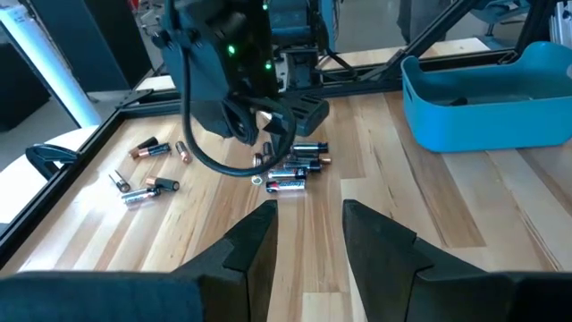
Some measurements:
In the camera's view, shifting the gripper which way, left or right, would widen the sideways gap to the dark battery at pixel 170,184?
Right.
Would sliding the silvery-grey battery at pixel 297,173 leftward in the image start closing the horizontal gap to the dark battery at pixel 170,184?
Yes.
